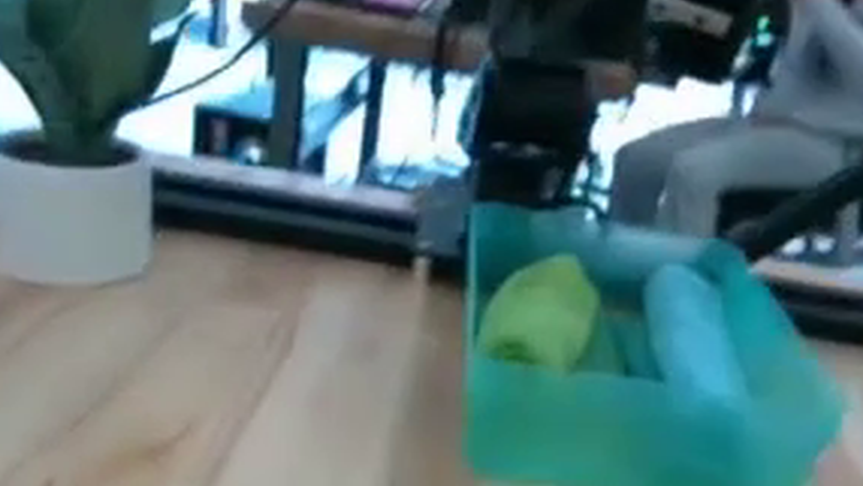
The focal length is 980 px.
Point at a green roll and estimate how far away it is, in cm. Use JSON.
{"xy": [538, 312], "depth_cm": 53.5}
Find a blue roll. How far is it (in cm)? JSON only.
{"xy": [698, 333], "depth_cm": 56.2}
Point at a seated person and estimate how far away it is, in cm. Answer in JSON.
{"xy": [858, 10], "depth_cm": 219.1}
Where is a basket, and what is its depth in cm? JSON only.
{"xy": [638, 442], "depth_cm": 46.4}
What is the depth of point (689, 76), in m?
0.50
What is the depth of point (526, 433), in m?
0.46
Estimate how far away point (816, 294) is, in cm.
74.3
